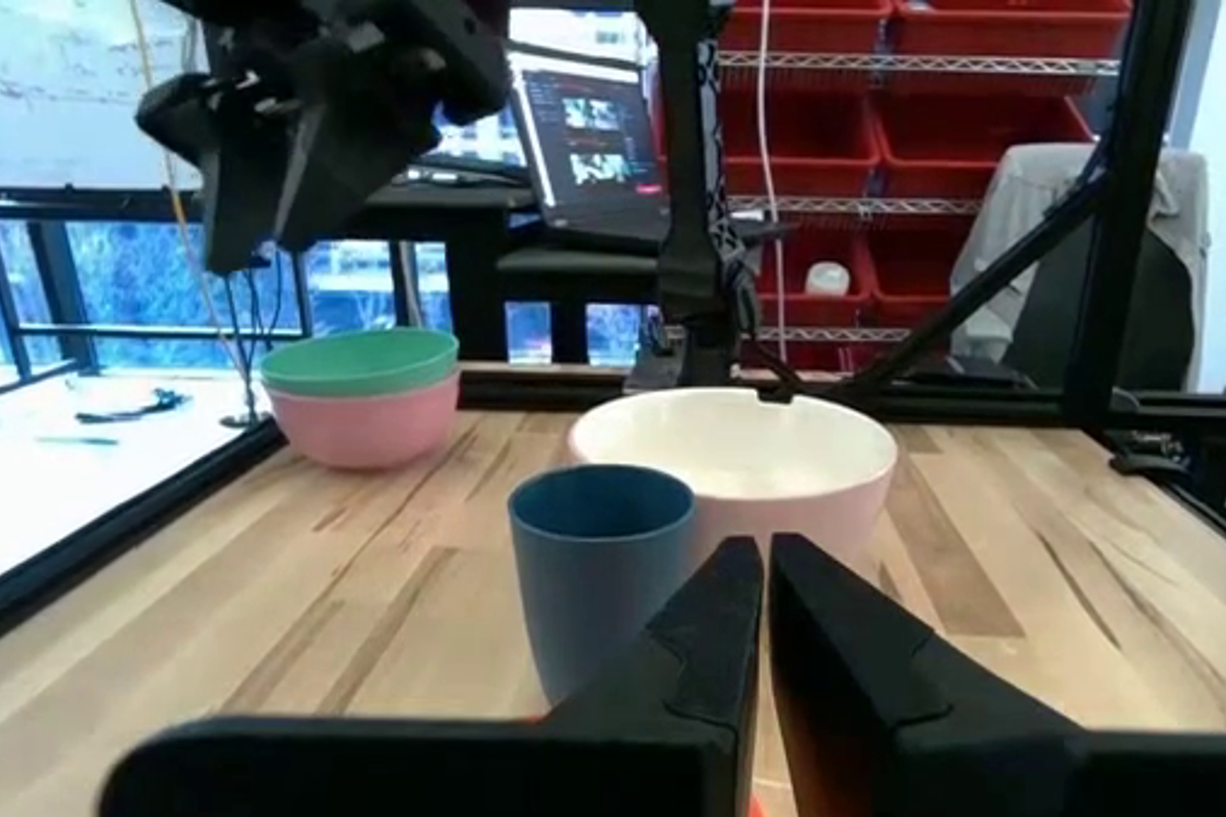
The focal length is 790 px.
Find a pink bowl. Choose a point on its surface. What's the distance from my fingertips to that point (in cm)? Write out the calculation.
Where the fingertips would meet: pixel (756, 581), depth: about 11.0 cm
Pink bowl: pixel (351, 433), depth: about 58.7 cm
Forward = object depth - fingertip depth = 58.7 - 11.0 = 47.7 cm
Right of the fingertips: about -26.0 cm
Down from the fingertips: about -2.7 cm
Straight-line distance = sqrt(forward^2 + right^2 + down^2) = sqrt(47.7^2 + (-26.0)^2 + (-2.7)^2) = 54.4 cm
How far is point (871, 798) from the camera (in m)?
0.06
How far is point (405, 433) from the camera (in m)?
0.61
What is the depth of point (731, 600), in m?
0.08
